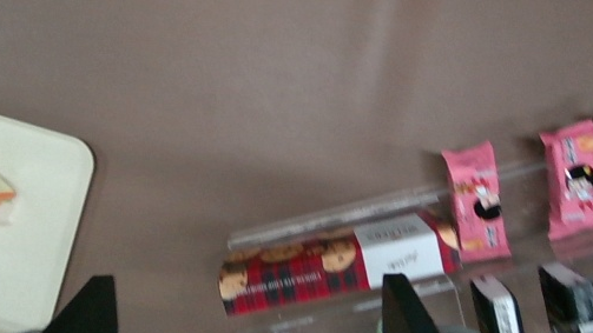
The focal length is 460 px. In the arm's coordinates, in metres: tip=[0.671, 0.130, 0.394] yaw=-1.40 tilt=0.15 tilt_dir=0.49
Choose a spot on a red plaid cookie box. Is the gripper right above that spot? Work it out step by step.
Red plaid cookie box: pixel (312, 269)
Going straight down, the gripper lands at: (293, 171)
Error right in the image ≈ 0.022 m
Error up in the image ≈ -0.087 m
Image right, in the arm's axes = (cos(yaw), sin(yaw)) = (cos(-1.40), sin(-1.40)) = (0.170, -0.985)
Image up, in the arm's axes = (-sin(yaw), cos(yaw)) = (0.985, 0.170)
Move = error right * image right + error up * image up = 0.022 * (0.170, -0.985) + (-0.087) * (0.985, 0.170) = (-0.082, -0.036) m
Target = tip + move = (0.671, 0.130) + (-0.082, -0.036) = (0.589, 0.094) m
Distance to move = sqrt((-0.082)^2 + (-0.036)^2) = 0.090 m
Lined up (within 0.02 m)? 0.090 >= 0.02, so no
